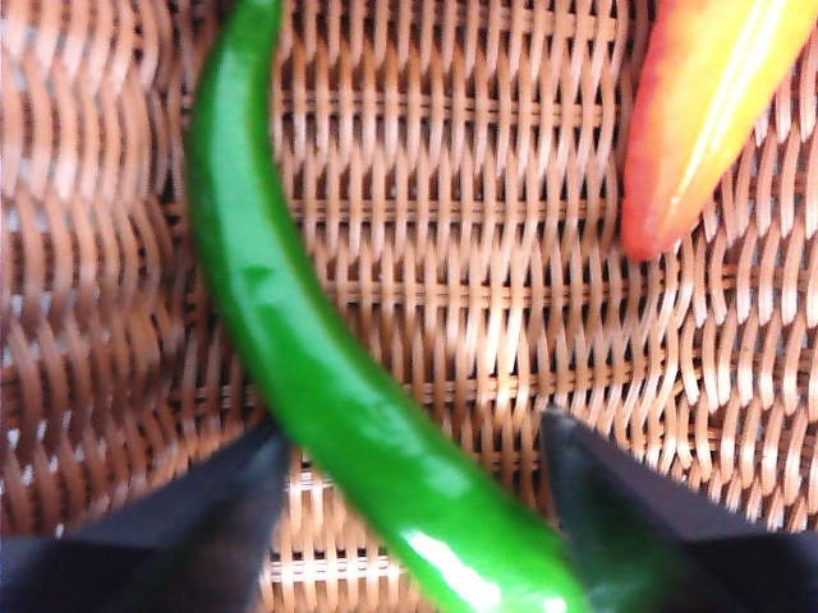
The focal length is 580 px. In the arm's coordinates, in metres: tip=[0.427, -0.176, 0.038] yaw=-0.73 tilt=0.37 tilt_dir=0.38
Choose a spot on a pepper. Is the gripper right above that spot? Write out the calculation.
Pepper: pixel (306, 370)
Where the gripper would land: (418, 424)
Offset right in the image ≈ -0.024 m
Offset up in the image ≈ 0.016 m
Image right, in the arm's axes = (cos(yaw), sin(yaw)) = (cos(-0.73), sin(-0.73)) = (0.745, -0.667)
Image up, in the arm's axes = (-sin(yaw), cos(yaw)) = (0.667, 0.745)
Move = offset right · image right + offset up · image up = -0.024 · (0.745, -0.667) + 0.016 · (0.667, 0.745) = (-0.007, 0.028) m
Goal = tip + move = (0.427, -0.176) + (-0.007, 0.028) = (0.420, -0.148) m
Distance to move = √((-0.007)² + 0.028²) = 0.029 m
Lined up (within 0.02 m)? 0.029 ≥ 0.02, so no
